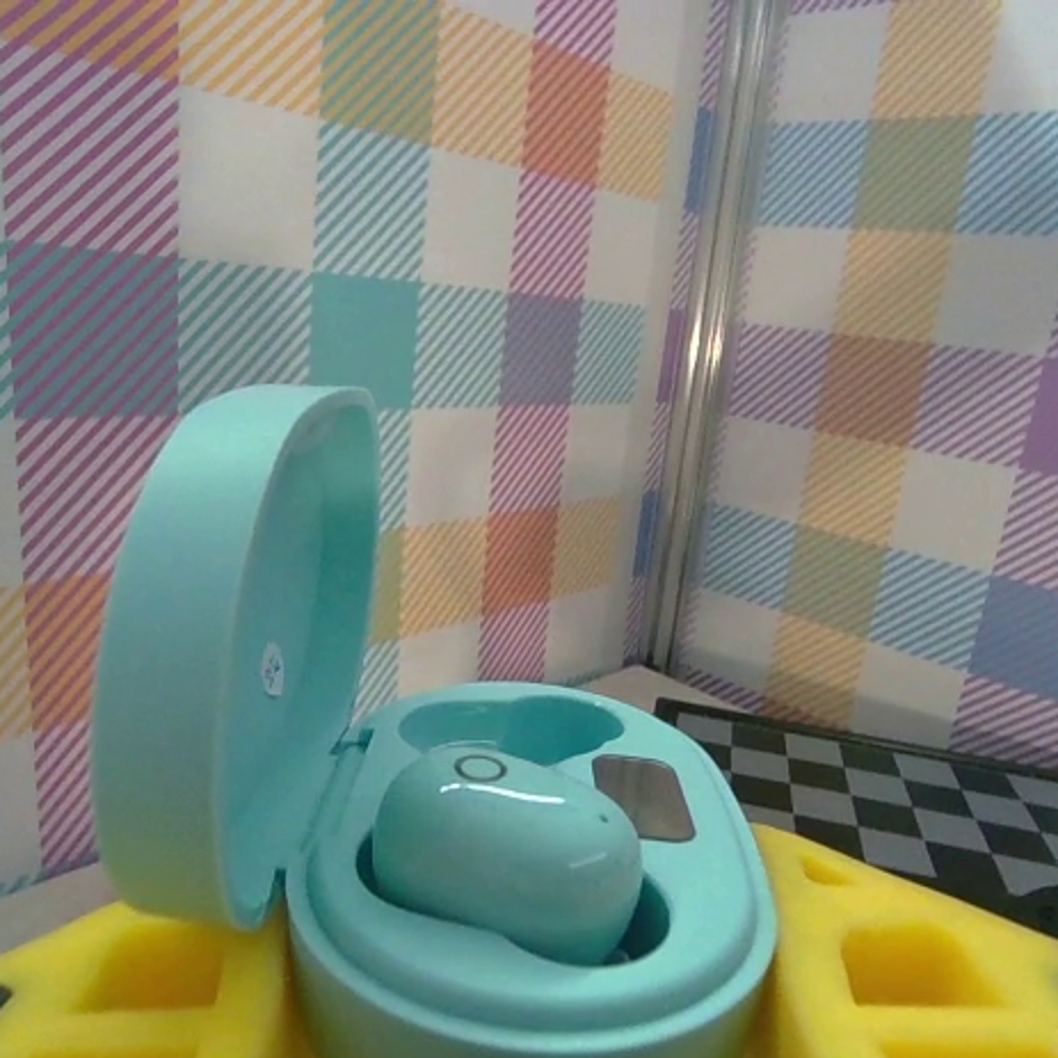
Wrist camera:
If the lid located at (x=234, y=634) is going to bump into the seated earbud located at (x=499, y=844) by moving sideways, it has to move which way in the picture, left or right?
Answer: right
Spin the picture a full turn in its own plane. Which side of the seated earbud located at (x=499, y=844) is the lid located at (x=234, y=634) on then, right or left?
Answer: left
Taking x to grow rightward, would the offset dx = x_centre - x_object for the mint charging case located at (x=213, y=748) be negative or positive?
Answer: positive
